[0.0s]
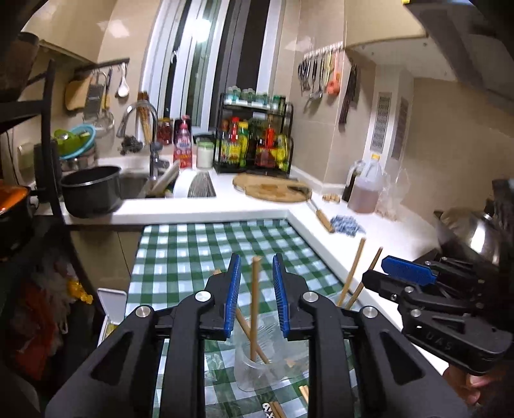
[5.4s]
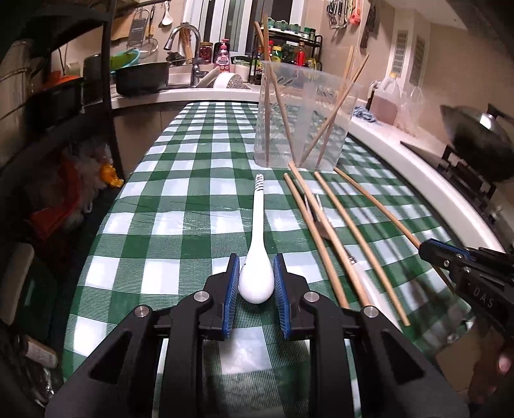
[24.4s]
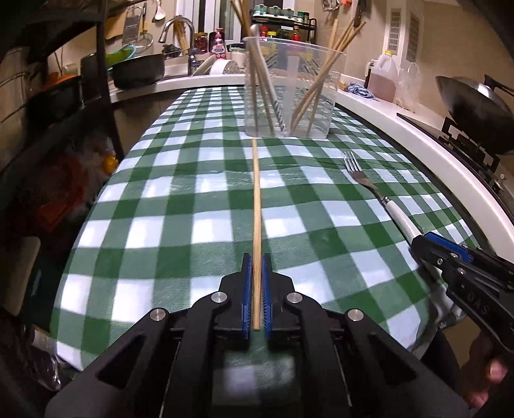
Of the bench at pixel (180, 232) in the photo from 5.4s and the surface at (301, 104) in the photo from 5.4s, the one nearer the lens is the bench at pixel (180, 232) in the photo from 5.4s.
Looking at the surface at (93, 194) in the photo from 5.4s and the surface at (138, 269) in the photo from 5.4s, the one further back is the surface at (93, 194) in the photo from 5.4s.
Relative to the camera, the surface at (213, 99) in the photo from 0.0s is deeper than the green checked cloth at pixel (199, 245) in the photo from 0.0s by 0.516 metres.
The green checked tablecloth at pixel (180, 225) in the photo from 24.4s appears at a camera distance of 0.152 metres.
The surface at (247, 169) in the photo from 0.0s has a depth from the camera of 1.026 metres.
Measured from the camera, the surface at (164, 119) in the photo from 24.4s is 0.355 metres away.
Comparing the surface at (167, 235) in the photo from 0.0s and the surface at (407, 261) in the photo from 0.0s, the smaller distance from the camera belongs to the surface at (407, 261) in the photo from 0.0s.
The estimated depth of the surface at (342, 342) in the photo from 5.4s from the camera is 0.052 metres.
